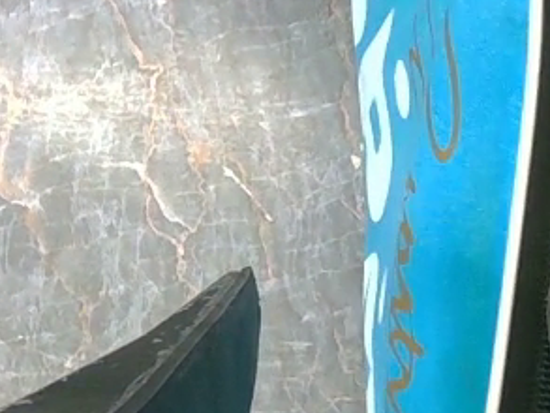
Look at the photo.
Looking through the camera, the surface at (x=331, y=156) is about 39.0 cm away.
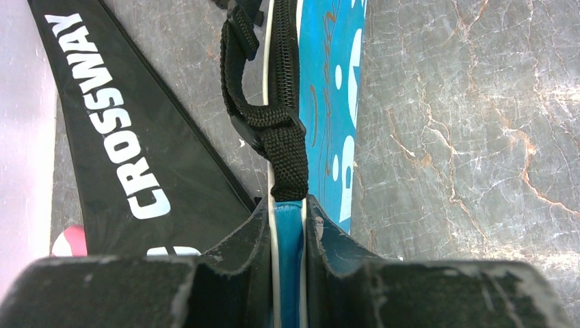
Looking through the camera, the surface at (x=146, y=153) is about 37.5 cm away.
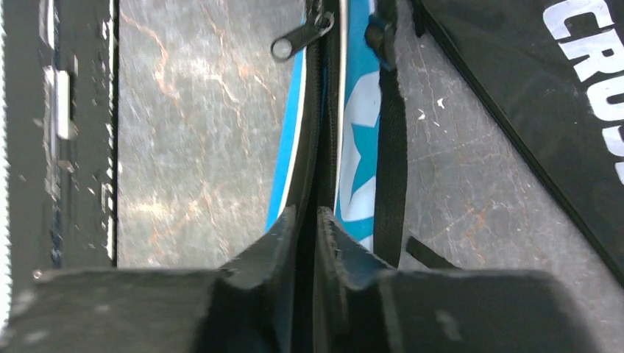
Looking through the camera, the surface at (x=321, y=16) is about 11.3 cm away.
